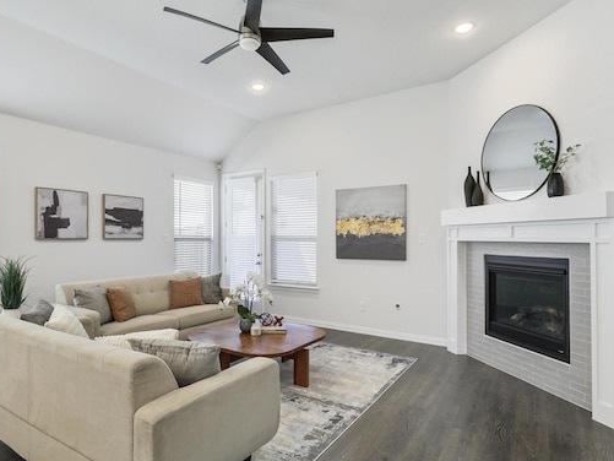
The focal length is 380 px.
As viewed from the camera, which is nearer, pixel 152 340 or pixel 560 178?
pixel 152 340

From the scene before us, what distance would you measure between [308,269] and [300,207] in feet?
3.14

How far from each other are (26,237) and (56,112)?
150 cm

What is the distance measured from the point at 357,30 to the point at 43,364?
11.8 feet

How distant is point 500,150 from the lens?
13.1ft

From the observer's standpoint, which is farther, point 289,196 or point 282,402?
point 289,196

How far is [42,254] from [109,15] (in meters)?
2.79

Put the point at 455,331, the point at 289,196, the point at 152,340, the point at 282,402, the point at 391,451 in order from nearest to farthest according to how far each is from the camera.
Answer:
the point at 152,340 < the point at 391,451 < the point at 282,402 < the point at 455,331 < the point at 289,196

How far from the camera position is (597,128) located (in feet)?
10.3

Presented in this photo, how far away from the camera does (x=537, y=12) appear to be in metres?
3.48

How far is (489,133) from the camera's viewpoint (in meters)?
4.14

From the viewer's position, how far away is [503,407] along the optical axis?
122 inches

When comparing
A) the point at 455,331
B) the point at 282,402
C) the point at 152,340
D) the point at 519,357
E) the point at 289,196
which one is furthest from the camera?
the point at 289,196

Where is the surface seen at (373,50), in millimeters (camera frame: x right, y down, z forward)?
(674, -1861, 4039)

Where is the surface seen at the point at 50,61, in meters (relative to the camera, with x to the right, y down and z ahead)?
(-2.62, -1.72, 3.74)

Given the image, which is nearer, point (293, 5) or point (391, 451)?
point (391, 451)

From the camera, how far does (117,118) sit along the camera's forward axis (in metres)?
4.83

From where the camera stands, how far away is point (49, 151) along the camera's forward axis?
14.4 feet

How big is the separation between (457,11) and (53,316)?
3.92 meters

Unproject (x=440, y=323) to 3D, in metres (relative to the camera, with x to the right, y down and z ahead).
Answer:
(1.63, 1.15, 4.82)

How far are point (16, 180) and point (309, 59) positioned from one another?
3.53m

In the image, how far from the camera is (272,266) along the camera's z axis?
617cm

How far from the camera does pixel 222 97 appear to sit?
5261 mm
